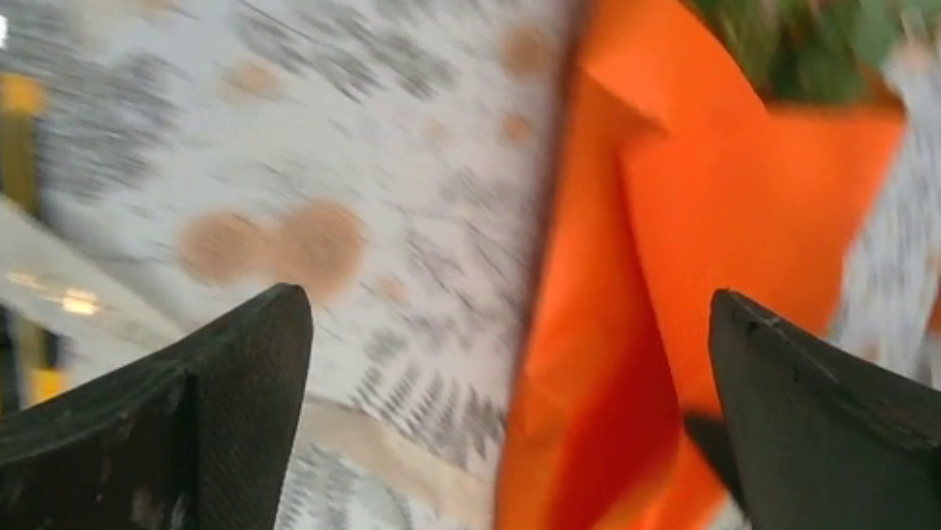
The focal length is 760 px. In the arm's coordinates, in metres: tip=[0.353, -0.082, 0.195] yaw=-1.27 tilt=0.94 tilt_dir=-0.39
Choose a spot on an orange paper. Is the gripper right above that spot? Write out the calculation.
Orange paper: pixel (694, 190)
Spot straight below the gripper: (192, 185)
Error right in the image ≈ 0.238 m
Error up in the image ≈ -0.023 m
Image right, in the arm's axes = (cos(yaw), sin(yaw)) = (cos(-1.27), sin(-1.27)) = (0.296, -0.955)
Image up, in the arm's axes = (-sin(yaw), cos(yaw)) = (0.955, 0.296)
Move = error right × image right + error up × image up = 0.238 × (0.296, -0.955) + (-0.023) × (0.955, 0.296) = (0.048, -0.234) m
Target = tip + move = (0.353, -0.082) + (0.048, -0.234) = (0.401, -0.316) m
Length of the move = √(0.048² + (-0.234)²) = 0.239 m
Lined up (within 0.02 m)? 0.239 ≥ 0.02, so no
